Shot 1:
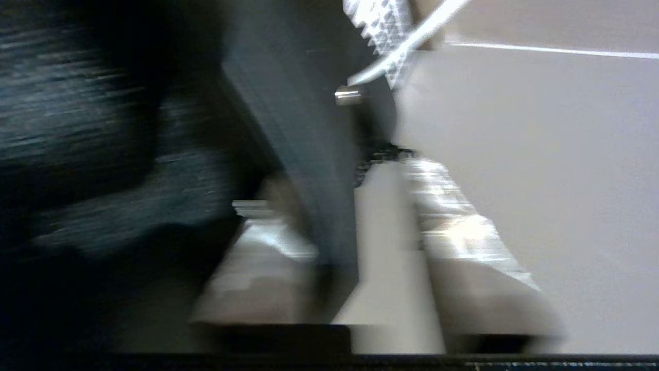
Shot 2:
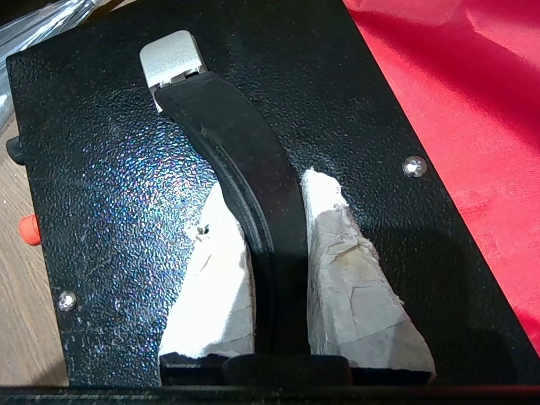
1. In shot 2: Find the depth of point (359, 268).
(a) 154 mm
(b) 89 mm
b
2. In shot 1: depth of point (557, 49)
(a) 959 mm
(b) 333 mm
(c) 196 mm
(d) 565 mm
b
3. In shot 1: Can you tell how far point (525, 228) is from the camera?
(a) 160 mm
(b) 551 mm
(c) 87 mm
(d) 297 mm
d
